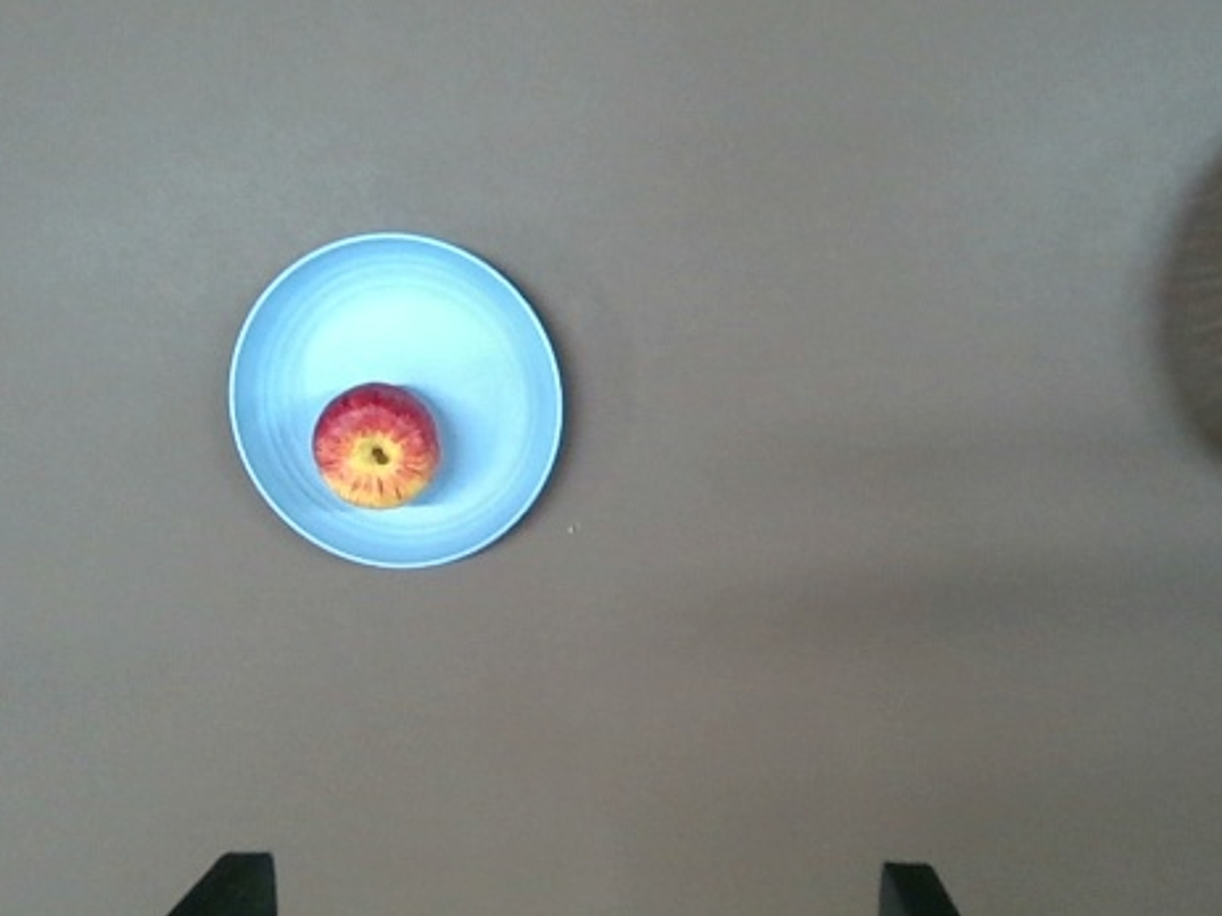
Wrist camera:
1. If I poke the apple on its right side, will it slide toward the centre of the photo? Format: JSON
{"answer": "no"}
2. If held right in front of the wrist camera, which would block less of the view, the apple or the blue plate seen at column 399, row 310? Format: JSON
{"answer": "the apple"}
